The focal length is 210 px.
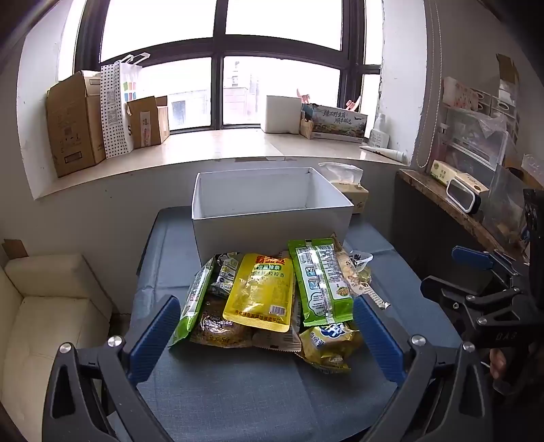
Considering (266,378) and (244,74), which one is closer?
(266,378)

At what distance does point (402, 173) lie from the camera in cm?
64.8

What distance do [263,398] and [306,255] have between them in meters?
0.220

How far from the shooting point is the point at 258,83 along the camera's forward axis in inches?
34.32

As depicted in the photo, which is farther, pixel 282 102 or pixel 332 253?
pixel 282 102

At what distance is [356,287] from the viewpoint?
0.284 metres

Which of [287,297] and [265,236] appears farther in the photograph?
[265,236]

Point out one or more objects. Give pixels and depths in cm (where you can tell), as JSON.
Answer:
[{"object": "open white box", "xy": [272, 207]}, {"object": "yellow pouch", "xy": [260, 292], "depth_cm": 28.2}, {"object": "blue-grey table", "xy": [258, 391], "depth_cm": 21.5}, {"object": "long green packet", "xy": [320, 282], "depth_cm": 28.2}]

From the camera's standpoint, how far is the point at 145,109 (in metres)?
0.601

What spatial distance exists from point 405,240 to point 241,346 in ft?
3.493

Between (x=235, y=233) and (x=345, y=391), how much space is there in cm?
29.4

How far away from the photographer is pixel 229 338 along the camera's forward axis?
257mm

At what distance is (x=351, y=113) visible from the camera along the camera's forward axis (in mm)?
796

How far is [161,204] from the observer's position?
550 mm

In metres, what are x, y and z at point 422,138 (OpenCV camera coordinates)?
(0.614, -0.387, 0.599)

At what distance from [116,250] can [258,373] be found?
645mm

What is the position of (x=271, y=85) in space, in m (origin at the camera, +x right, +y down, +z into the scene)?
(0.018, -0.792, 0.892)

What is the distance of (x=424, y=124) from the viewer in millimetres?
562
